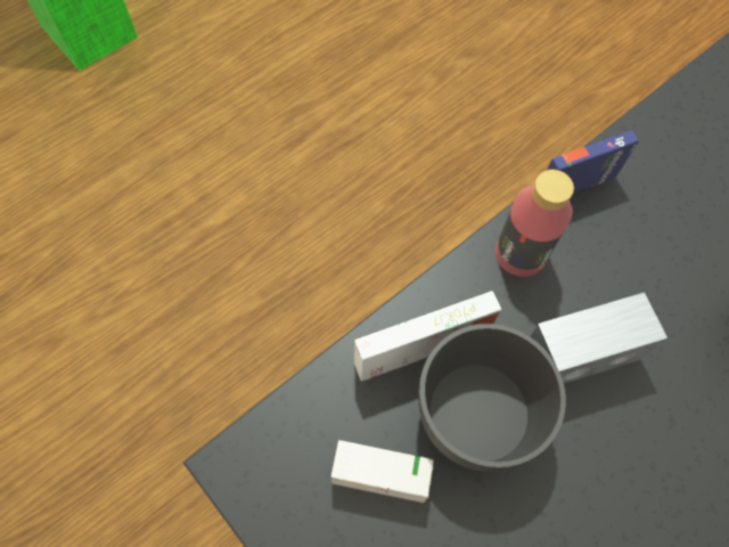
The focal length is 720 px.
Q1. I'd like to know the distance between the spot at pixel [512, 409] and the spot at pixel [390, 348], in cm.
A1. 12.7 centimeters

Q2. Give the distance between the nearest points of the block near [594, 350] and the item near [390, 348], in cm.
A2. 3.3 centimeters

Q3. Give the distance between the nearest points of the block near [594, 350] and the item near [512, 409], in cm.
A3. 0.5 centimeters

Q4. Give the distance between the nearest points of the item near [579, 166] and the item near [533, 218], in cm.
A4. 3.3 centimeters

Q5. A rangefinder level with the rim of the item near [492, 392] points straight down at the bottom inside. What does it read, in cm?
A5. 6.5 centimeters

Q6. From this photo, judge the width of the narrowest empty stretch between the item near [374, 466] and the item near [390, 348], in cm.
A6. 6.1 centimeters

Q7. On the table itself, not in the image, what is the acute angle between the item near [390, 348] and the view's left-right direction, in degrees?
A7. 21°

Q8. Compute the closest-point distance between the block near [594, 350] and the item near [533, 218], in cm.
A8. 6.3 centimeters

